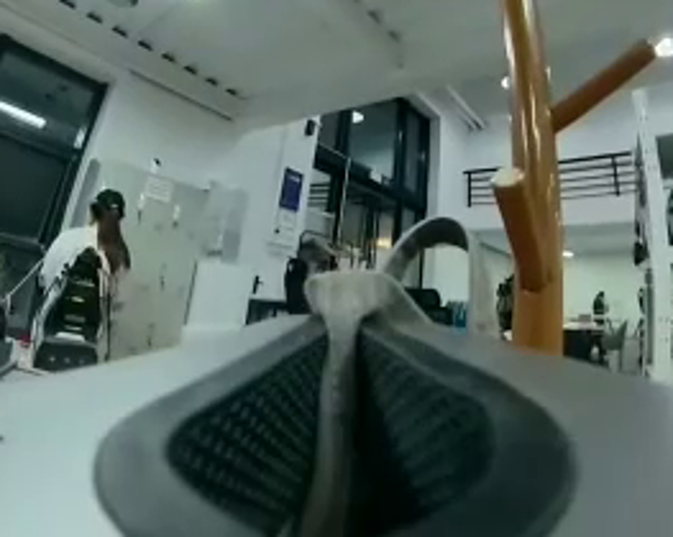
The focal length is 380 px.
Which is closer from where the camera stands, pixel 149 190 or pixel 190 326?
pixel 149 190

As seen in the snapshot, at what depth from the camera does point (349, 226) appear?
4.67m

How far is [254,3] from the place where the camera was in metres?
1.88

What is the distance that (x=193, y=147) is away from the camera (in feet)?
10.04

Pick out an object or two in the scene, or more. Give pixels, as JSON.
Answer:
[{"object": "cloth", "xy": [313, 497]}]

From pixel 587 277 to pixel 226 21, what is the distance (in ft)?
22.79

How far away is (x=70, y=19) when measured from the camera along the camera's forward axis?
2.02m

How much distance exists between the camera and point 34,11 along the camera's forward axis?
182.9cm

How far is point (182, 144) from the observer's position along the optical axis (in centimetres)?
298.9

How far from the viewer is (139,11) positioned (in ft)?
6.66

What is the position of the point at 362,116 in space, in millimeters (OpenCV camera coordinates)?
(324, -1899, 4588)

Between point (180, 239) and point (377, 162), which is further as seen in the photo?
point (377, 162)

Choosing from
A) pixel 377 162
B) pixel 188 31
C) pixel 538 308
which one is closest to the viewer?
pixel 538 308

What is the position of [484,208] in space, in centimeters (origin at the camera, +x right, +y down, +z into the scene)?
(238.4, -87.5, 593.6)

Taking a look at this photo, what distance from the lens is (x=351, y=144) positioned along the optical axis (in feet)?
14.73

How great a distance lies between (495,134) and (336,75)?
4.29 m

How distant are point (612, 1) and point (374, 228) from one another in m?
3.75

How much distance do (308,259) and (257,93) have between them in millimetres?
1762
